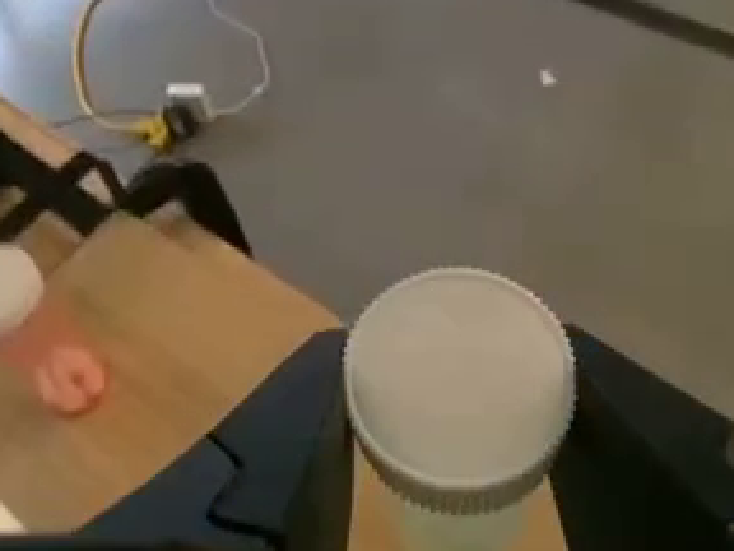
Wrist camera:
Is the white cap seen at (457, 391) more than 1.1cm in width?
yes

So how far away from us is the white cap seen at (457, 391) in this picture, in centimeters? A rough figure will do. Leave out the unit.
9

